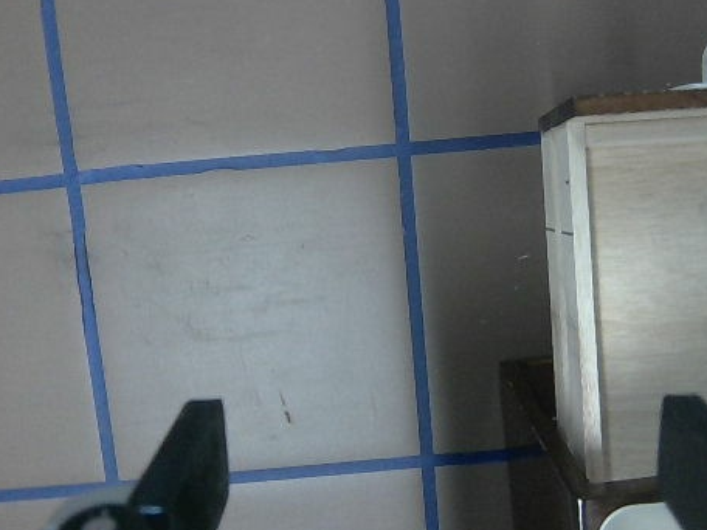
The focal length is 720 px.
<question>what is distance of the spot at pixel [296, 143] to the camera</question>
<answer>51.6 cm.</answer>
<question>Is the spot at pixel [462, 320] less than 30 cm out from the lens?</question>
<answer>No.</answer>
<question>Measure the spot at pixel [453, 90] to the spot at pixel [154, 19], straight line.</question>
<answer>21.9 cm.</answer>
<question>Estimate depth: the spot at pixel [625, 27].</question>
<answer>50.1 cm.</answer>
<question>Estimate how far from the lens the spot at pixel [127, 301] is.</question>
<answer>53.3 cm.</answer>
<question>Find the distance between the spot at pixel [317, 354] and the camera.</question>
<answer>53.3 cm.</answer>
